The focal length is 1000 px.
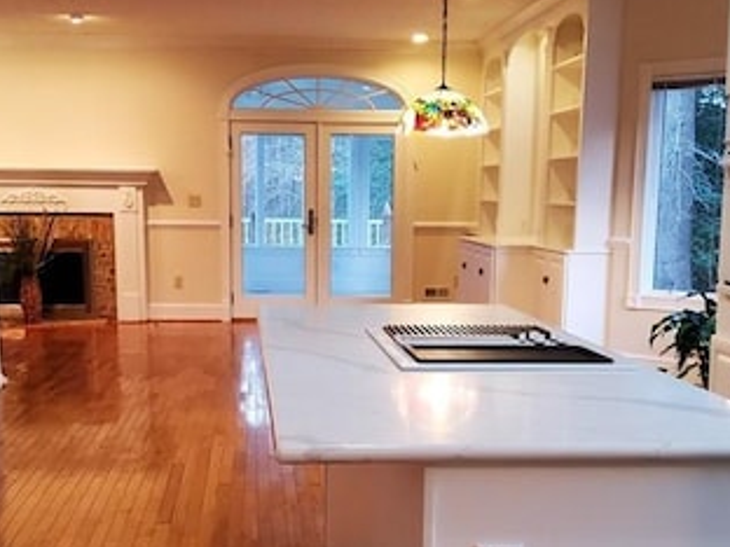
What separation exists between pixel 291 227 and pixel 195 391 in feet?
12.0

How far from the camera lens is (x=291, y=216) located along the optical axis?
979cm

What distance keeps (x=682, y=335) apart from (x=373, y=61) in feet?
17.7

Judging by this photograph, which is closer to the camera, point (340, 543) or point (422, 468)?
point (422, 468)

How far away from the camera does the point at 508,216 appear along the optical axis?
8491mm

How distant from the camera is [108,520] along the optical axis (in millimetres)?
3811

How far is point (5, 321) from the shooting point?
9316 mm

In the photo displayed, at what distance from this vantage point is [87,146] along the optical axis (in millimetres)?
9492

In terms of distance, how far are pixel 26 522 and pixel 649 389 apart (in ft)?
8.79

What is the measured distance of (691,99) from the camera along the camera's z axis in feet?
22.4

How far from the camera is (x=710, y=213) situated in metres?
6.84

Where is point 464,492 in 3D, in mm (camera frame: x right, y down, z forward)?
(157, 346, 1558)

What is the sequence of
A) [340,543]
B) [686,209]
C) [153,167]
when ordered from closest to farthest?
[340,543] < [686,209] < [153,167]

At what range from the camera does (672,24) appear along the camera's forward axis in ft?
22.2

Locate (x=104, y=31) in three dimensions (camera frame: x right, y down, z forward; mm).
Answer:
(-2315, -2125, 9031)

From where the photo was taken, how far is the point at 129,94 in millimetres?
9474

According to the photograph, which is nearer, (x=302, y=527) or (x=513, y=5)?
(x=302, y=527)

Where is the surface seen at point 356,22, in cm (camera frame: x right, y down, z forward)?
(-7, -205, 849)

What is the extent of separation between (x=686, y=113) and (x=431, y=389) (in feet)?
17.8

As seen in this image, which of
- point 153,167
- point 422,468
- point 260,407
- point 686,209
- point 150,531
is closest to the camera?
point 422,468

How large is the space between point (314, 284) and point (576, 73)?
3.51m

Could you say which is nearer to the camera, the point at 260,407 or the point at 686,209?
the point at 260,407

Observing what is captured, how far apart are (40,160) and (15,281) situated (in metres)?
1.18
